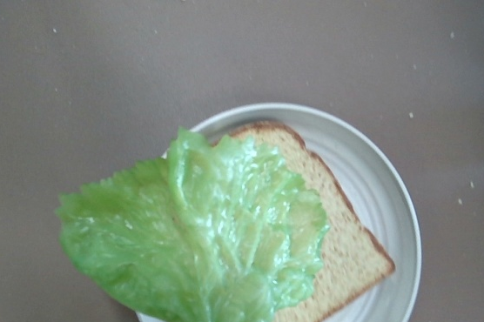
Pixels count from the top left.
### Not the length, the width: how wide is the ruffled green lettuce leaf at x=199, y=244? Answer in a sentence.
A gripper closing on the ruffled green lettuce leaf at x=199, y=244 needs an opening of about 77 mm.

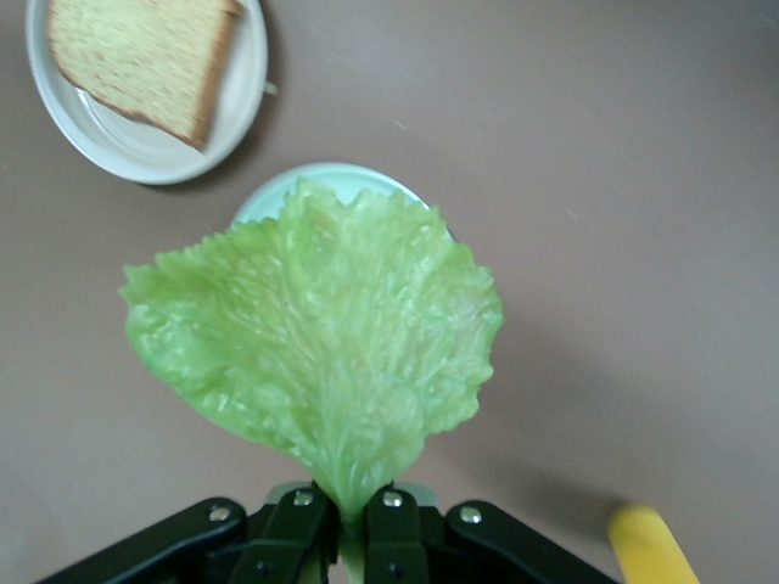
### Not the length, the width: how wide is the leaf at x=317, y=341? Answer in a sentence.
A gripper closing on the leaf at x=317, y=341 needs an opening of about 83 mm.

